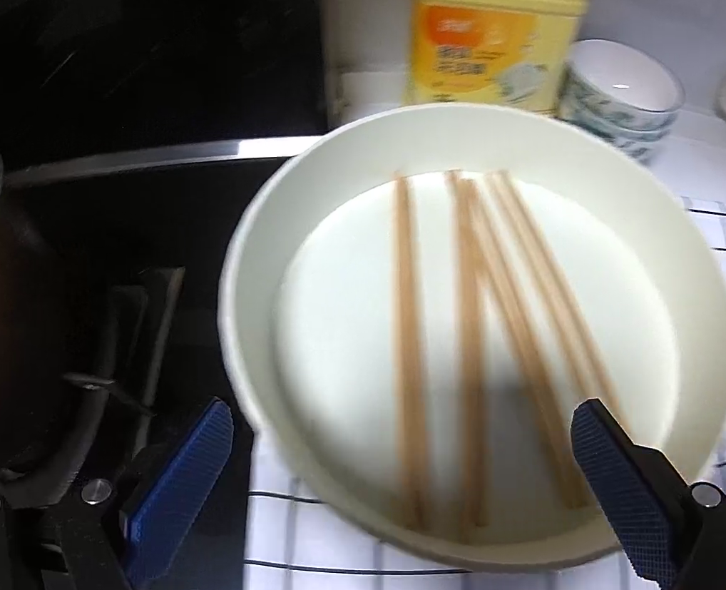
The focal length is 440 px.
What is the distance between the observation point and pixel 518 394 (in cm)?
23.0

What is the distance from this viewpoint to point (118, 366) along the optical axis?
23.0cm

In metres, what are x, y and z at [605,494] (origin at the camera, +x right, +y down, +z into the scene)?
(0.055, 0.047, 0.082)

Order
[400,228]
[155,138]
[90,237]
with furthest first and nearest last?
1. [155,138]
2. [90,237]
3. [400,228]

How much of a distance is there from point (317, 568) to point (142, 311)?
20.9 cm

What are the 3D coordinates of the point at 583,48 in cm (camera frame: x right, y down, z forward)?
(20.1, -23.0, 32.3)

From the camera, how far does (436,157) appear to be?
12.26 inches

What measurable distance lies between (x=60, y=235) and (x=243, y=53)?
241mm

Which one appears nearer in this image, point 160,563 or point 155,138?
point 160,563

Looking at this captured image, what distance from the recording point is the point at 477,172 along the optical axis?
1.053 feet

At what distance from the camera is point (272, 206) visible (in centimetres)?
24.5

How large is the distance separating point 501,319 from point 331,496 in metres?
0.15

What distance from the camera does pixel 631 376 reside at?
0.755 feet

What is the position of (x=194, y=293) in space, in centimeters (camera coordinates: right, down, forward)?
(-12.3, 0.0, 30.2)

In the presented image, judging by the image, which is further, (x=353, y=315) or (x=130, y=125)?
(x=130, y=125)

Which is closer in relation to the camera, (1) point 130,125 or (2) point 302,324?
(2) point 302,324

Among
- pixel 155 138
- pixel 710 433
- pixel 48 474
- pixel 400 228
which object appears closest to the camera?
pixel 710 433

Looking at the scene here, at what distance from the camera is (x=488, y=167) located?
318mm

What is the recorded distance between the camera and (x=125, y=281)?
12.07 inches

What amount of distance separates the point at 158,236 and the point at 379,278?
194mm

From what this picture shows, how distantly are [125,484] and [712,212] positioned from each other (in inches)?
18.39

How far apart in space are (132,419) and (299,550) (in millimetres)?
128

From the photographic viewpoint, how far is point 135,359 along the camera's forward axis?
269 millimetres
